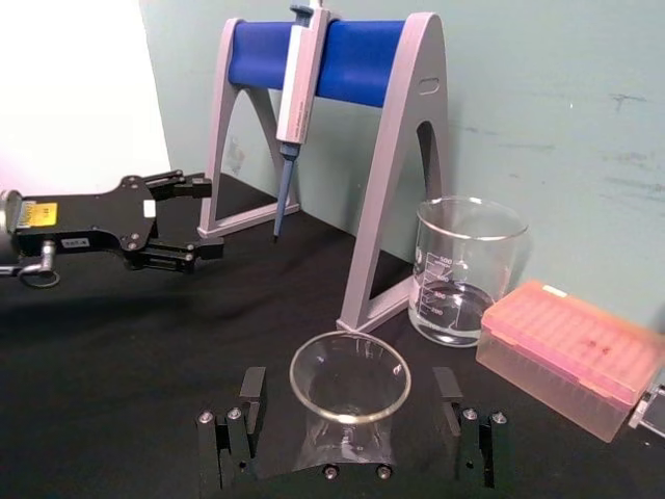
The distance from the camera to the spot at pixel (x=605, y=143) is 32.0 centimeters.
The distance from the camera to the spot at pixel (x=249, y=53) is 46.5 centimeters.
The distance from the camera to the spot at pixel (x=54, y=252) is 30.5 centimeters.
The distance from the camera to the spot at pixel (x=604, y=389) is 28.2 centimeters.
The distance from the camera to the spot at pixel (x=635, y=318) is 34.2 centimeters.
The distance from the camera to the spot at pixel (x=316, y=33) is 36.0 centimeters.
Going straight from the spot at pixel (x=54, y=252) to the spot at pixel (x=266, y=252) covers 26.3 centimeters.
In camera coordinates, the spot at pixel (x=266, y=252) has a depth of 53.7 centimeters.
